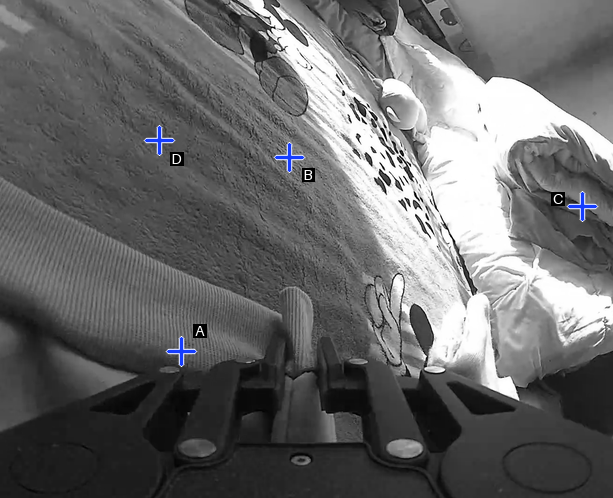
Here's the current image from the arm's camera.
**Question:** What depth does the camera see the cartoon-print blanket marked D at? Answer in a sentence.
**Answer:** It's about 172 millimeters away.

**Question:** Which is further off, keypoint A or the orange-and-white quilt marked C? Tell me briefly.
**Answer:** Looks like the orange-and-white quilt marked C.

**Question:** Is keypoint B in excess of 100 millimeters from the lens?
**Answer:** yes

